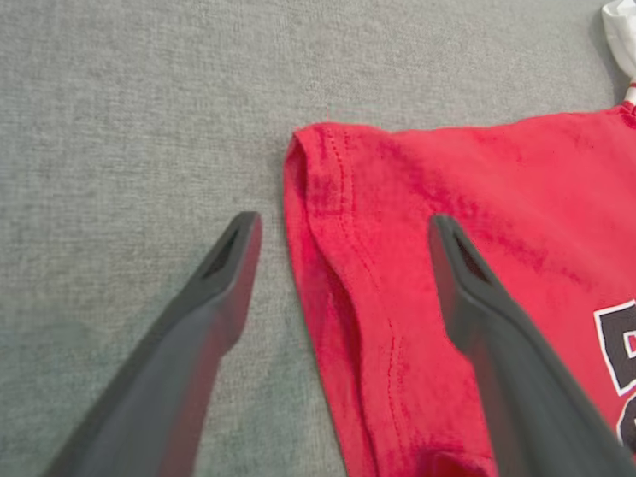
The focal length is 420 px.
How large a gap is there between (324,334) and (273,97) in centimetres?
8.9

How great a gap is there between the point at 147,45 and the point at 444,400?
166 millimetres

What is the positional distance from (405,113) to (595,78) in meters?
0.19

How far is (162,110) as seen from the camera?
135 mm

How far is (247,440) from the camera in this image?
0.431 ft

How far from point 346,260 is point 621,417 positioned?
0.17 m

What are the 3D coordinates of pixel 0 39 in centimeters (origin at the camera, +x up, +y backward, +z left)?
(5.9, -11.8, 9.5)

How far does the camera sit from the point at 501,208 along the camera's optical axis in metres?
0.18

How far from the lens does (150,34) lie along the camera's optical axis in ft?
0.45

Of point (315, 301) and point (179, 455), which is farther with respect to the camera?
point (315, 301)

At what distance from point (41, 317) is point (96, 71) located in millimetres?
76

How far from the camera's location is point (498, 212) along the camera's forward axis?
7.27 inches

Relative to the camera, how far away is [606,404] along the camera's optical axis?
0.665 ft

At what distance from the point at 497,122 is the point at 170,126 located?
164 millimetres

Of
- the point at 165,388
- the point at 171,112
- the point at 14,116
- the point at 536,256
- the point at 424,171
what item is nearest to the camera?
the point at 165,388

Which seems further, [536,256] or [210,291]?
[536,256]

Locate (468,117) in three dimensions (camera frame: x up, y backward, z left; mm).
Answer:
(61, -203, -75)

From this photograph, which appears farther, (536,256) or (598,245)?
(598,245)

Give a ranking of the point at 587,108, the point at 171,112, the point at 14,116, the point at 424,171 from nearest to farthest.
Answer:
1. the point at 14,116
2. the point at 171,112
3. the point at 424,171
4. the point at 587,108

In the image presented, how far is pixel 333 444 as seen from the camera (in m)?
0.14

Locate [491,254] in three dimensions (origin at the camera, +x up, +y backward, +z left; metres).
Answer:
(-0.007, -0.185, -0.077)

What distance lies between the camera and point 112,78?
13.0 cm

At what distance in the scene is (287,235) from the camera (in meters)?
0.15
